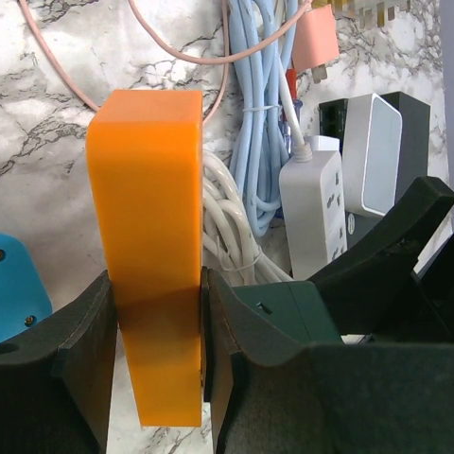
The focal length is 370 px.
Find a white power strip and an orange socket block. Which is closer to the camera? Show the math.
White power strip: pixel (311, 184), depth ~ 25.9 cm
Orange socket block: pixel (143, 144), depth ~ 9.7 cm
Compare the depths: 9.7 < 25.9
Closer to the camera: orange socket block
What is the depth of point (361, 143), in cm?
32.3
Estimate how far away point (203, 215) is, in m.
0.241
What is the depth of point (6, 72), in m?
0.180
